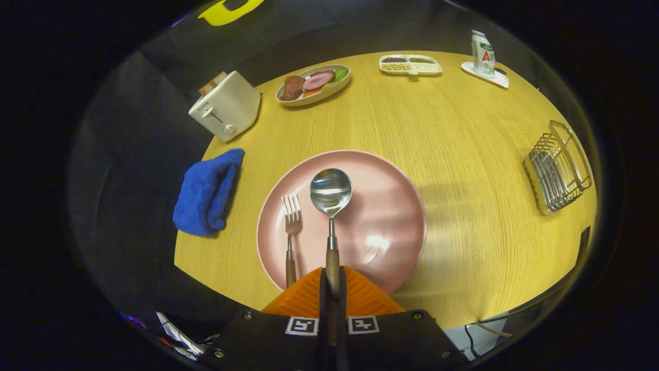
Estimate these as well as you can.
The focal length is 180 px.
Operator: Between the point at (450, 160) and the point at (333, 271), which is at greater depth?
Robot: It's the point at (450, 160).
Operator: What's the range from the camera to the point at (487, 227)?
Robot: Maybe 151 millimetres.
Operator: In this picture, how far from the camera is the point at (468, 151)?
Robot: 198 millimetres or so.
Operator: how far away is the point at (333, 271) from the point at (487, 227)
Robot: My estimate is 197 millimetres.
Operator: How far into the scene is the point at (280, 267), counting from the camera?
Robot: The depth is 199 millimetres.
